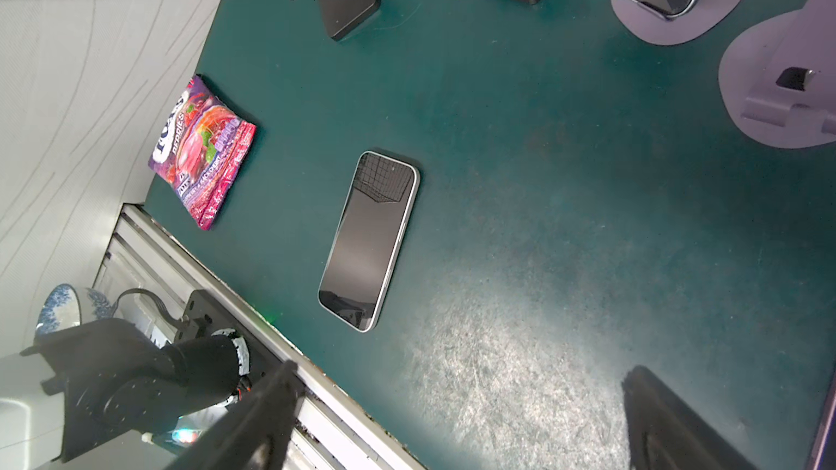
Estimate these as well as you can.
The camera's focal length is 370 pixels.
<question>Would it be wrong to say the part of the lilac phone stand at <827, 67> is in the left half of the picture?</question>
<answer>yes</answer>
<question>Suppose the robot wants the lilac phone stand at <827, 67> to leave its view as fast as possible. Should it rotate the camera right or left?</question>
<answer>left</answer>
